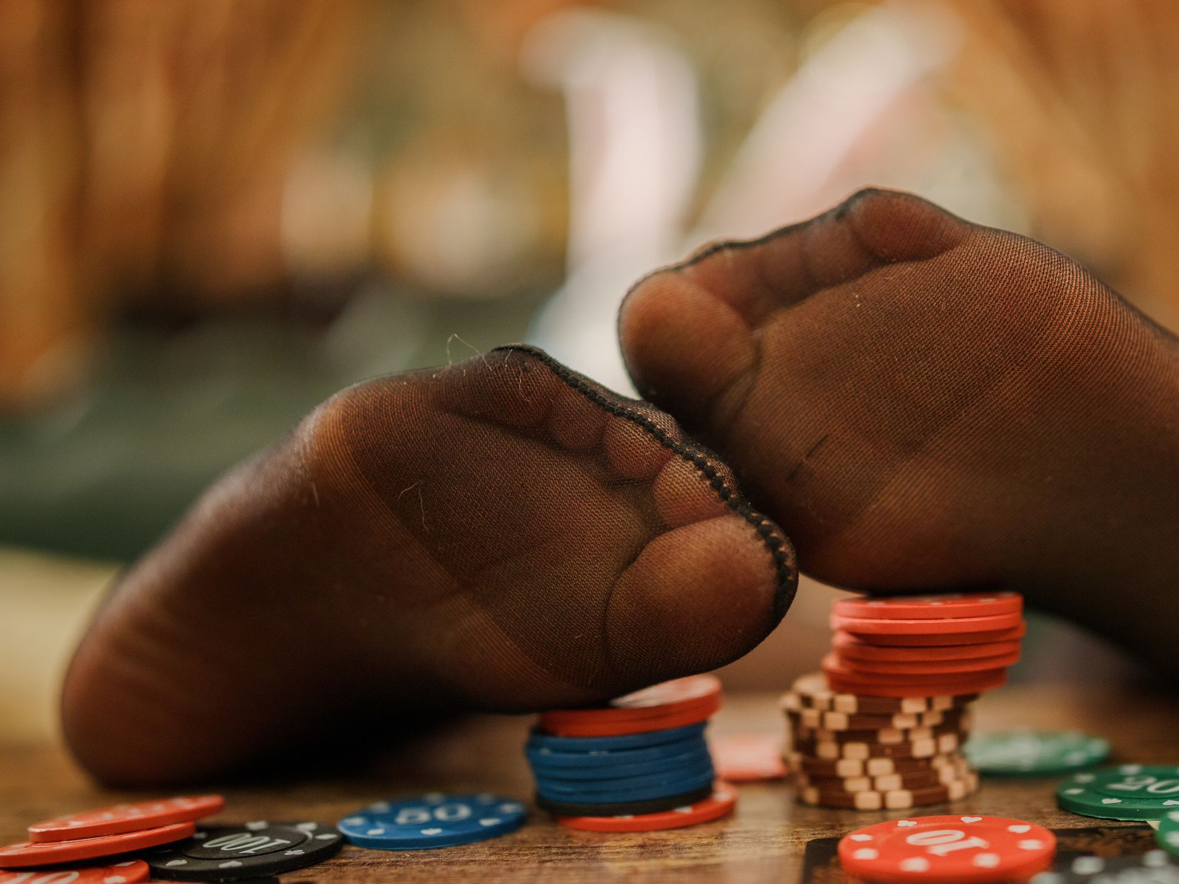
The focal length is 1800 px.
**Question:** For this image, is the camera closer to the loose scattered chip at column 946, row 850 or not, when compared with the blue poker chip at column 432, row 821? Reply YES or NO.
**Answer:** YES

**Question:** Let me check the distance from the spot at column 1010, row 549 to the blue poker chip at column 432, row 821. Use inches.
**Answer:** Straight-line distance, the spot at column 1010, row 549 to the blue poker chip at column 432, row 821: 5.4 inches.

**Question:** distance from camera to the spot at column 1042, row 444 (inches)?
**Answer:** The depth at the spot at column 1042, row 444 is 14.9 inches.

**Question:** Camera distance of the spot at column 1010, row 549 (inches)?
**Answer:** From the lens, the spot at column 1010, row 549 is about 15.7 inches away.

